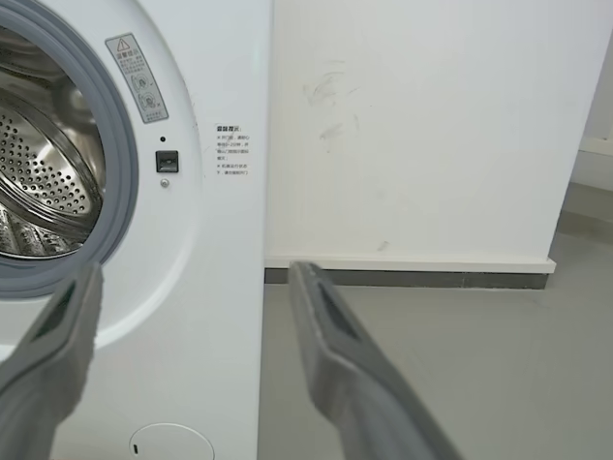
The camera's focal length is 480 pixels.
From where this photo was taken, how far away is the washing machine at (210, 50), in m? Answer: 0.411
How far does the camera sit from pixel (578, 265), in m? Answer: 1.389
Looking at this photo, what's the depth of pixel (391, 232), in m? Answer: 1.159
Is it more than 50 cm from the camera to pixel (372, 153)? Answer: Yes.
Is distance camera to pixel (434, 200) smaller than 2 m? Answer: Yes.
